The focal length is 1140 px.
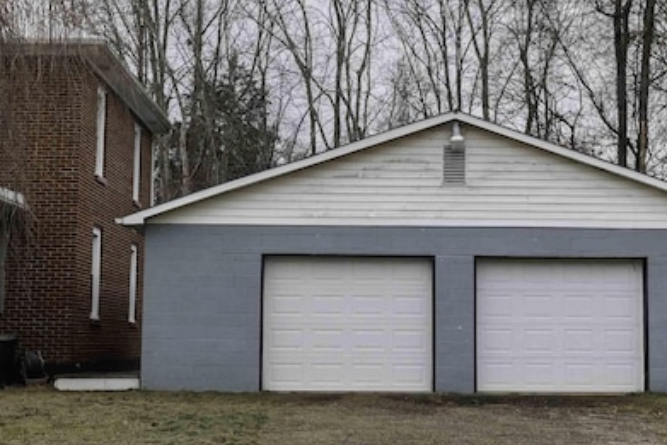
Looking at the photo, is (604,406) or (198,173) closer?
(604,406)

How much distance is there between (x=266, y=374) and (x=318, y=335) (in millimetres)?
942

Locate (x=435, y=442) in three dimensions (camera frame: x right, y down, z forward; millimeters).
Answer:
(1020, 2186, 11414)

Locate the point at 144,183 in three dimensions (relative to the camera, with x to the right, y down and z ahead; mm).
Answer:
(-4199, -875, 25409)

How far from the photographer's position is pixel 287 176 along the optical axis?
55.6 feet

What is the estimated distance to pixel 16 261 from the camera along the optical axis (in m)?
18.5

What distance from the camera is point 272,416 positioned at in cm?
1363

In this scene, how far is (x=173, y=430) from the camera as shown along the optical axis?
1213cm

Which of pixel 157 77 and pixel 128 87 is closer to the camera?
pixel 128 87

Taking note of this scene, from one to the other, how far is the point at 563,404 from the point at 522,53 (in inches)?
718

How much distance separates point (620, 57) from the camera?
29028 millimetres

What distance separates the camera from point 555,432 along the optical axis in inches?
489

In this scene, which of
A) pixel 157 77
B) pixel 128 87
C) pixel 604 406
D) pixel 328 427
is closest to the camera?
pixel 328 427

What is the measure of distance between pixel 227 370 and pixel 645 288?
6.28 meters

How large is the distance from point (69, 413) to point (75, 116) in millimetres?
6187

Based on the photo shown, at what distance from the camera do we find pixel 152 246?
17.0 meters

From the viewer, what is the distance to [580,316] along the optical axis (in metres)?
16.9

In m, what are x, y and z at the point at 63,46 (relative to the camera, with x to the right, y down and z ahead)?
(-1.77, -1.15, 7.48)

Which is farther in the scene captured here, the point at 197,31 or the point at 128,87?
the point at 197,31

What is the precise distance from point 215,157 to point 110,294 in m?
14.9

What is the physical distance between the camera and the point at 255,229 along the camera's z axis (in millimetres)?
16933

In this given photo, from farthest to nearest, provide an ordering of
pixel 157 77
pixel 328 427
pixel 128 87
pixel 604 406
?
pixel 157 77 → pixel 128 87 → pixel 604 406 → pixel 328 427

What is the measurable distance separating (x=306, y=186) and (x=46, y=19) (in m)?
10.0
